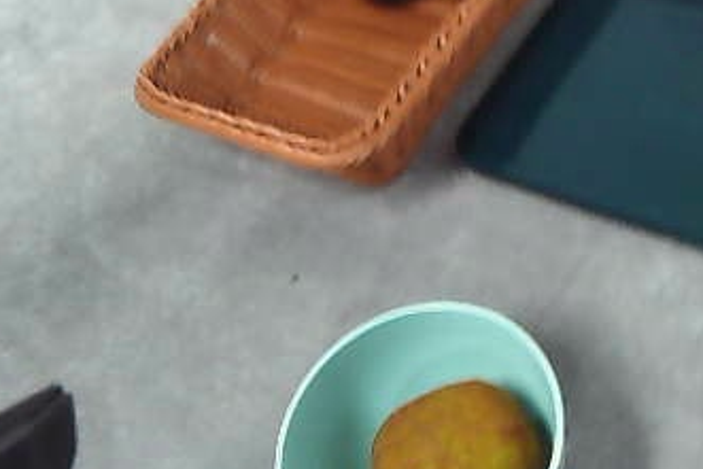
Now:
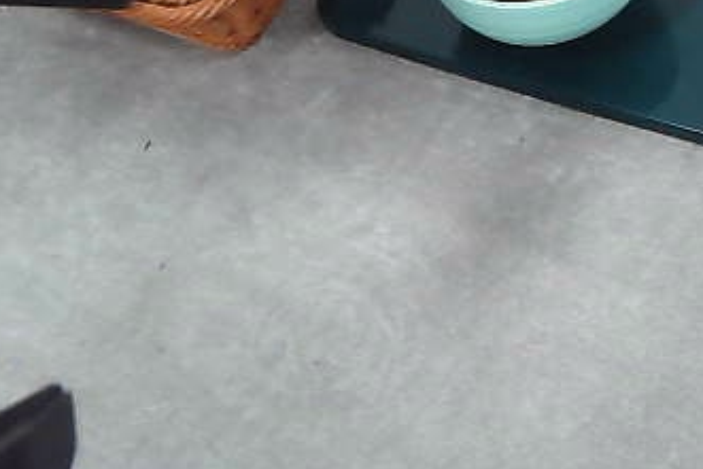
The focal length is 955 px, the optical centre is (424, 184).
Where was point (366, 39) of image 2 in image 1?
[503, 174]
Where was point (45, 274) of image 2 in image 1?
[197, 405]
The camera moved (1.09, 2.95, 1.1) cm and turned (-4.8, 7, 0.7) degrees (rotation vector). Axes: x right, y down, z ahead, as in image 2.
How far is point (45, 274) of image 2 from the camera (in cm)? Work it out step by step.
Match in image 1: (197, 405)
Lens distortion: small
With the camera's turn undone = (197, 405) rotated by (4.8, -7, -0.7) degrees = (76, 332)
Disparity in y = 332 − 274 = 58 px
Pixels from centre = 332 − 184 = 148 px
Depth = (focal length × move down − pixels from centre × move ahead) ÷ disparity = (955 × 2.95 − 148 × 1.1) ÷ 58 = (2817.25 − 162.8) ÷ 58 = 2654.45 ÷ 58 = 45.8 cm
